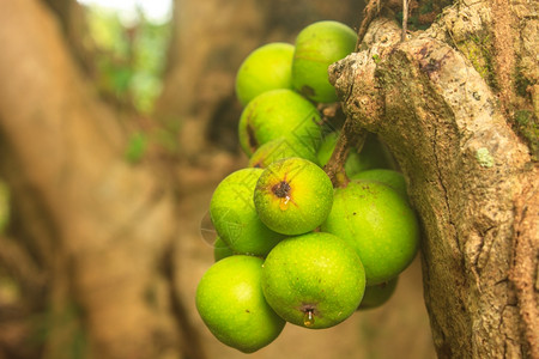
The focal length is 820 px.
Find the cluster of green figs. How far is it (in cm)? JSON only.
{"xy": [300, 206], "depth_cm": 27.4}
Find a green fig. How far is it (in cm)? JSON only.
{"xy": [313, 280], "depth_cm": 27.3}
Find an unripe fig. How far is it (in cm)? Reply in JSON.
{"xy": [375, 227], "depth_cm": 28.8}
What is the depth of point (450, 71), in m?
0.27
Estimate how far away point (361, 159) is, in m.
0.32
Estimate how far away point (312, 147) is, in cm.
31.6
